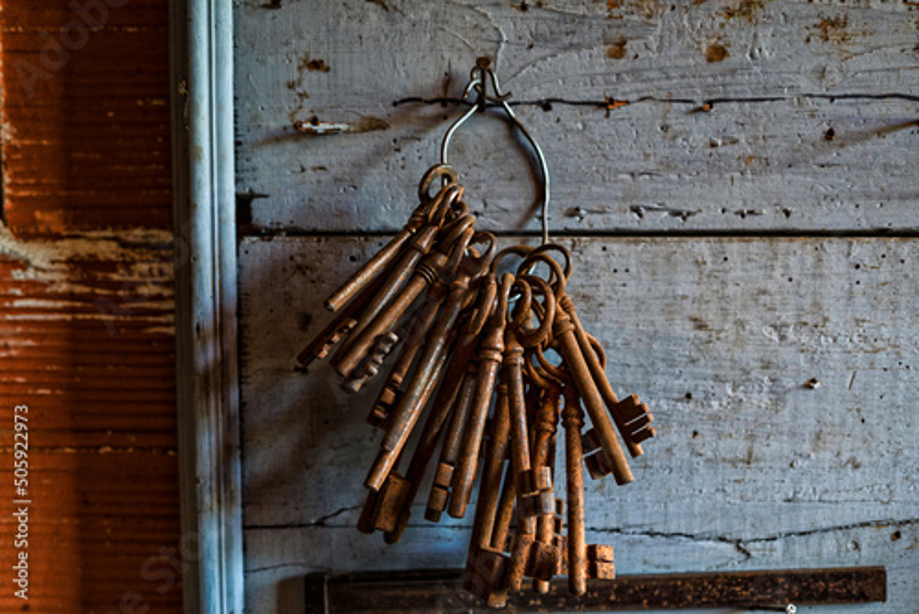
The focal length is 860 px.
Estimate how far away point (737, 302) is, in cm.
43.1
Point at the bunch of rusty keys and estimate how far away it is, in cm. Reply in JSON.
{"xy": [464, 386], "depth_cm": 37.4}
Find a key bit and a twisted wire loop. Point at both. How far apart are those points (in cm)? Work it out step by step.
Key bit: at (372, 363), depth ≈ 35.5 cm
Twisted wire loop: at (502, 100), depth ≈ 40.6 cm
Offset across the image ≈ 13.4 cm
Depth offset = 40.6 - 35.5 = 5.1 cm
Total distance = sqrt(offset across the image^2 + depth offset^2) = sqrt(13.4^2 + 5.1^2) = 14.3 cm
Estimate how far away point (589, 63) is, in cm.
42.3
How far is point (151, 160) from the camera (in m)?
0.419
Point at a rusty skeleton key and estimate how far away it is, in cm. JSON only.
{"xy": [522, 467], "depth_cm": 34.6}
